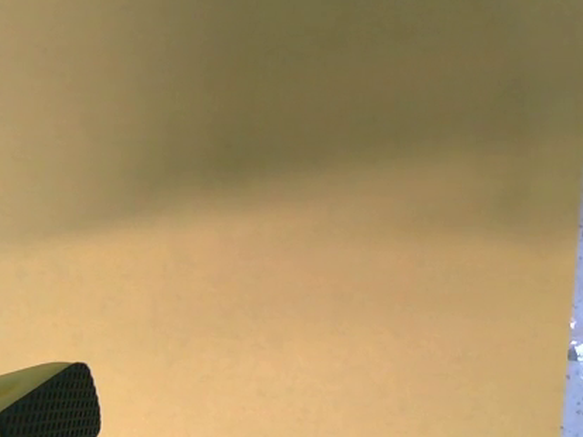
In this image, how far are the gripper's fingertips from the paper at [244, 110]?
7.1 cm.
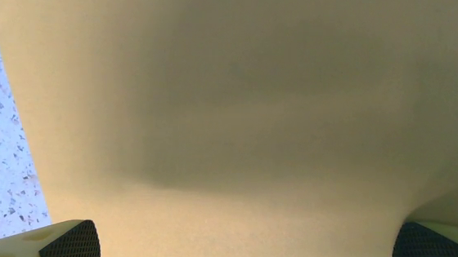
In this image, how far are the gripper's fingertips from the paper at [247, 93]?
4.2 cm.
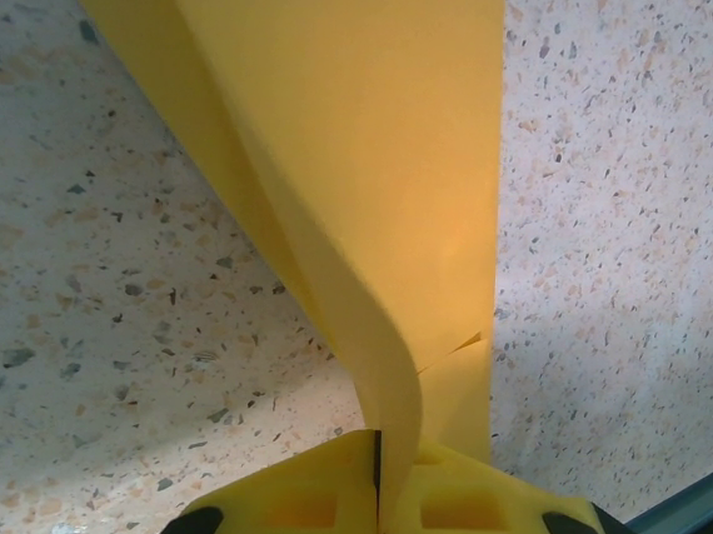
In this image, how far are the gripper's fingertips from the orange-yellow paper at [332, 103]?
6.7 cm.
